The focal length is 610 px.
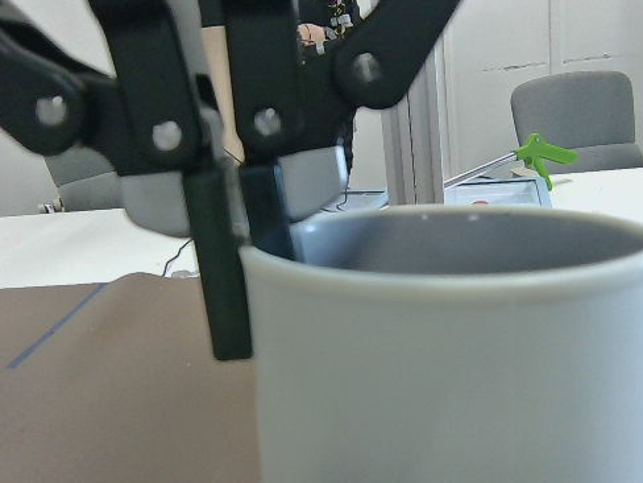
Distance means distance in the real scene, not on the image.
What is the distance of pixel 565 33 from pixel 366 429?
2.55m

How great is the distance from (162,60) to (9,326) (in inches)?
26.49

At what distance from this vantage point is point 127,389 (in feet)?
1.79

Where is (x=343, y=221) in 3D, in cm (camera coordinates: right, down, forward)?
(0.6, -0.6, 16.8)

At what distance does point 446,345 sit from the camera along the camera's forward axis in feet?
0.32

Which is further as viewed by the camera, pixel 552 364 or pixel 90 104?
pixel 90 104

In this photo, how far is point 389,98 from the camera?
0.397ft

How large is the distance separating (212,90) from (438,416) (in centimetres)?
8.6

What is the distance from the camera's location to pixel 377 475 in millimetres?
107

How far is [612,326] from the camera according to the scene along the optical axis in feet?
0.33

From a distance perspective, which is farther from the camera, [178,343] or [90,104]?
[178,343]

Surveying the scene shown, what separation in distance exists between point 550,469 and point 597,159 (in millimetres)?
1997

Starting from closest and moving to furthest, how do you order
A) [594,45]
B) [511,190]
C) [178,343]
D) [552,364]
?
[552,364] < [178,343] < [511,190] < [594,45]

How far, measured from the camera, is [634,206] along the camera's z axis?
3.492 feet

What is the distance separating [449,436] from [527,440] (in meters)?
0.01

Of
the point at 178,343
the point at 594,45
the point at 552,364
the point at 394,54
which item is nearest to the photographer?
the point at 552,364

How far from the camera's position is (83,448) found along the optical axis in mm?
477

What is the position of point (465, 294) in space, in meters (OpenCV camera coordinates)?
(0.023, 0.008, 0.095)

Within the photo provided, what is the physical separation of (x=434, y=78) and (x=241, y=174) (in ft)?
1.68

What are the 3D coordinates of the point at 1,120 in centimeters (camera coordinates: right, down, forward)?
(-6.3, -2.4, 12.4)

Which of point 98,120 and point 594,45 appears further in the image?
point 594,45

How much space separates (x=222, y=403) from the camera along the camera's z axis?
506 millimetres

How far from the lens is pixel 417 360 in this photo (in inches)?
3.90
